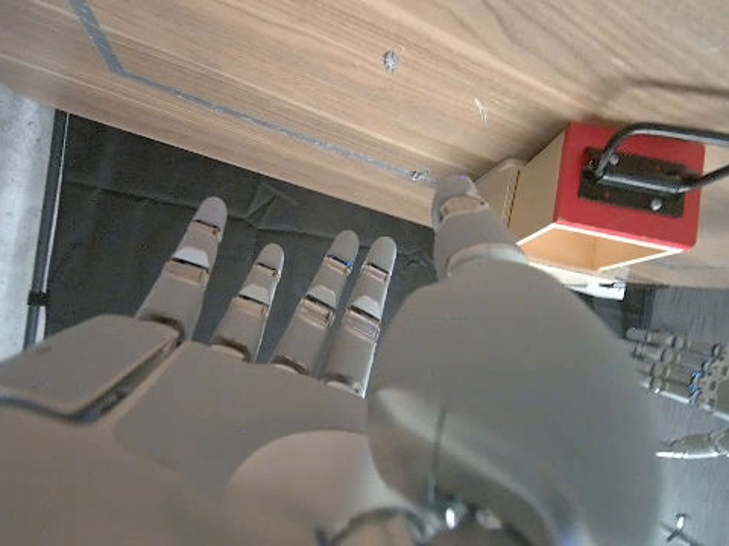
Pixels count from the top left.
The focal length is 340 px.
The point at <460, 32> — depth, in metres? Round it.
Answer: About 0.25 metres
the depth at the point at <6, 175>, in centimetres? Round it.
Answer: About 50 centimetres
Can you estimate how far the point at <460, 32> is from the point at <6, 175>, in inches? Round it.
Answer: About 28 inches
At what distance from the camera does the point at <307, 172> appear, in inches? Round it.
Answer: About 24 inches
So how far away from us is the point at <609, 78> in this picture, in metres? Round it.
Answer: About 0.27 metres
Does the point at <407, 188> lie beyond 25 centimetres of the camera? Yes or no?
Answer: Yes
